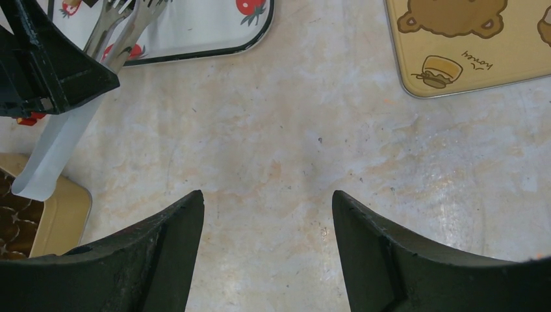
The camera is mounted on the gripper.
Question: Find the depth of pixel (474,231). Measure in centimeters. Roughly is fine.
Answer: about 24 centimeters

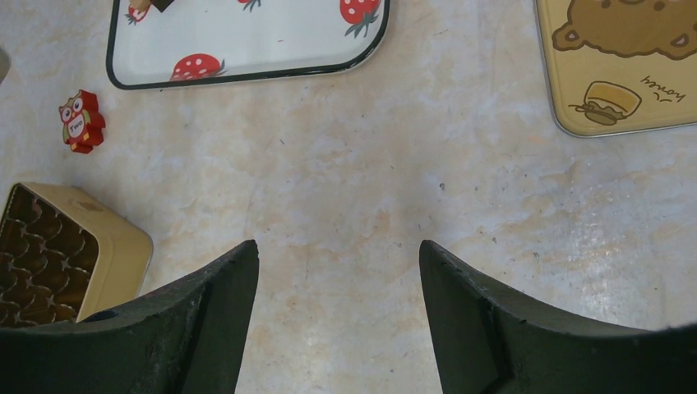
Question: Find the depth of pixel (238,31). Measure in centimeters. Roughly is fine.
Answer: about 37 centimeters

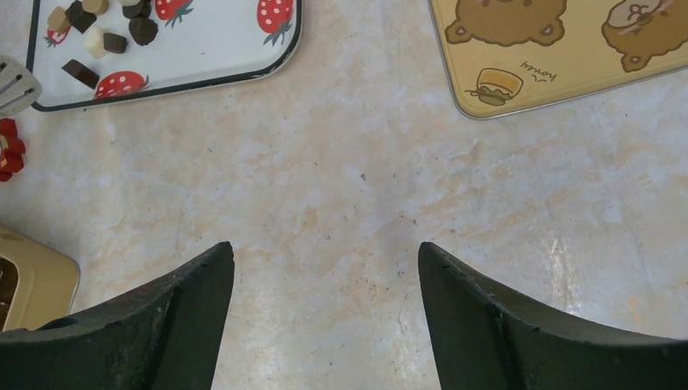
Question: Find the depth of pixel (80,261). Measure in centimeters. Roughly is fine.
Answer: about 40 centimeters

